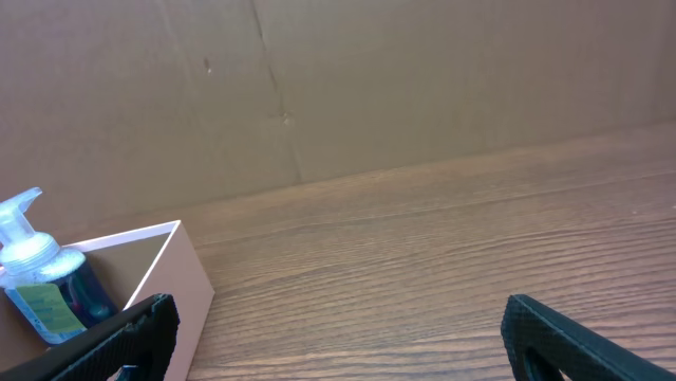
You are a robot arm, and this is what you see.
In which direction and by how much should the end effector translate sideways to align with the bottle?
Left by 0.275 m
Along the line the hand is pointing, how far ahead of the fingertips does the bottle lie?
0.185 m
